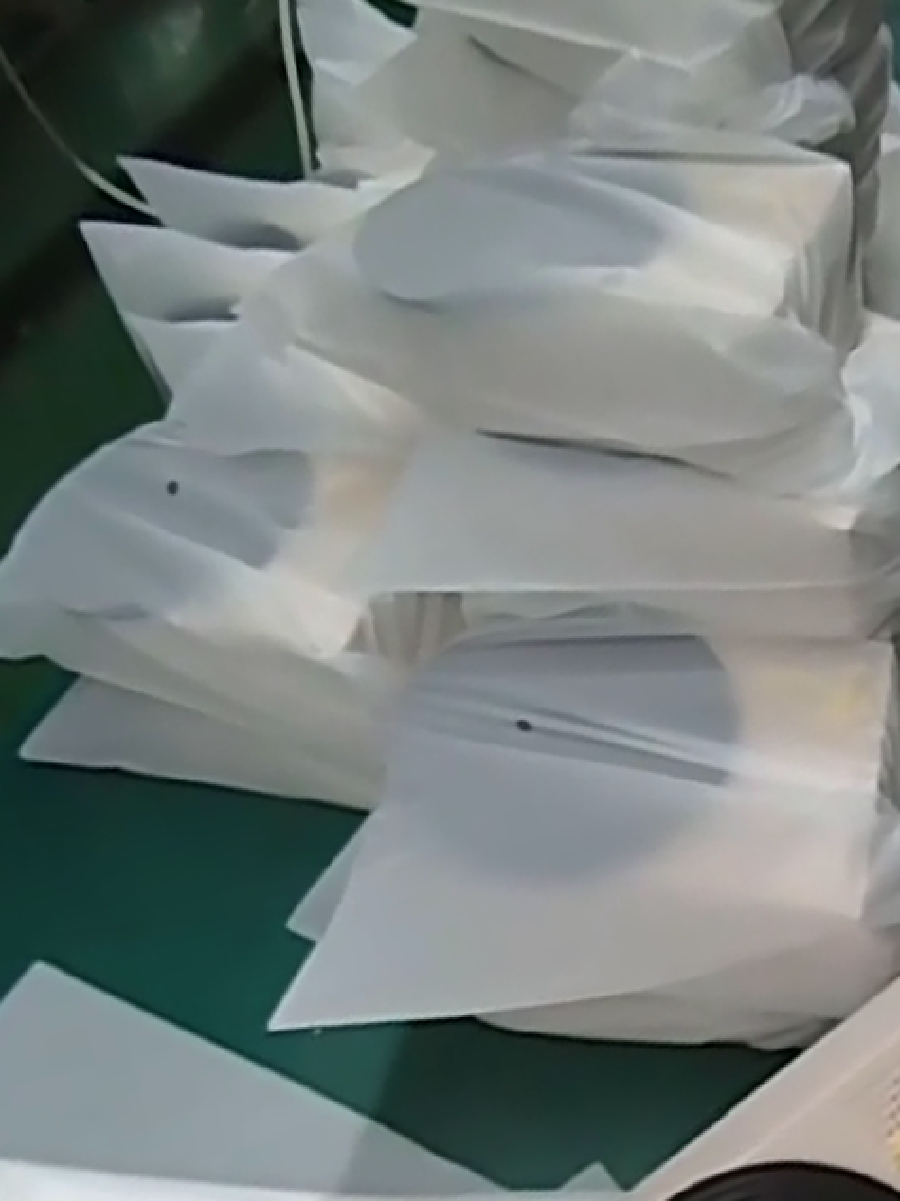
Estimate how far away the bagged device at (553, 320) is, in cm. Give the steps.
Opposite edges: (251, 308), (828, 308)
Real size ≈ 17.1 cm
Size in pixels = 828 − 251 = 577 px
Focal length ≈ 1340 px
Depth = focal length × real size / size in pixels = 1340 × 17.1 / 577 = 39.7 cm
